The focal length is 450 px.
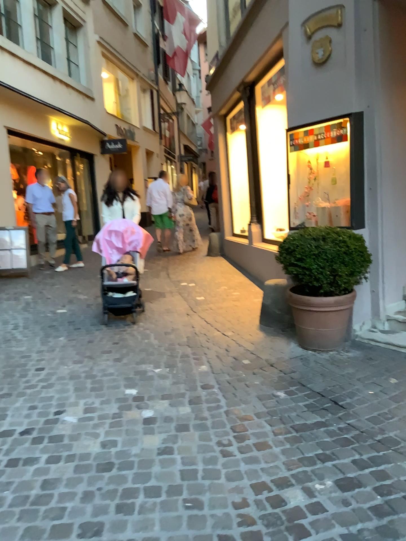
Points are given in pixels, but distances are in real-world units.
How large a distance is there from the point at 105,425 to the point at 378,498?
1.51 meters

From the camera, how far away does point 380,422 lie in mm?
2564

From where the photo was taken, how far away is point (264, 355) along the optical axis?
373 centimetres

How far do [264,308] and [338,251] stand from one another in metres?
1.35

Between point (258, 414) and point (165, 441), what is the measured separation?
2.02 ft

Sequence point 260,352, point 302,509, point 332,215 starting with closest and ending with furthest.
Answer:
point 302,509 → point 260,352 → point 332,215

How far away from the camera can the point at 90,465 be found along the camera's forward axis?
7.40ft

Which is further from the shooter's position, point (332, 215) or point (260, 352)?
point (332, 215)

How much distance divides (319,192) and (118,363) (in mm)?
2422

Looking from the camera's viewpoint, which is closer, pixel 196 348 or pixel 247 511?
pixel 247 511

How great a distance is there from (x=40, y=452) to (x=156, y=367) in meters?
1.28

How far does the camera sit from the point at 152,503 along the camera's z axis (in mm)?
1959

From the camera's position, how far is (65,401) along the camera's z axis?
297cm

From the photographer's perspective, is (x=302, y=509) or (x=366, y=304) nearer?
(x=302, y=509)

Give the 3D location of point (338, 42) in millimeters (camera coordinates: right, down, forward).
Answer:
(1166, -1903, 3844)

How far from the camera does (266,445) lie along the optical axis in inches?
93.5

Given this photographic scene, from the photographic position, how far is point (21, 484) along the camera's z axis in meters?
2.13

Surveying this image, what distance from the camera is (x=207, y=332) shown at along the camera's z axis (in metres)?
4.42

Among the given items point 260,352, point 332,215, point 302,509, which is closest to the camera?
point 302,509

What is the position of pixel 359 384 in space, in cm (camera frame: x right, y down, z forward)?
(107, 82, 307)

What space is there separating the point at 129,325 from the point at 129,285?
1.43 ft

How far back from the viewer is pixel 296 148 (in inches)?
172

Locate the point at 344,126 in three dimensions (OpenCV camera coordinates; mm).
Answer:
(1240, -1199, 3908)
